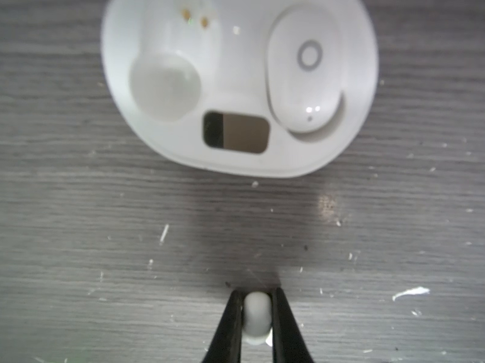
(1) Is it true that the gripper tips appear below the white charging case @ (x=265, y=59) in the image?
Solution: Yes.
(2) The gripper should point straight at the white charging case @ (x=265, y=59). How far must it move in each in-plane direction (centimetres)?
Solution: Right by 0.3 centimeters, up by 9.0 centimeters.
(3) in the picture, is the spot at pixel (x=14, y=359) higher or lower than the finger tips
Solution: Lower.
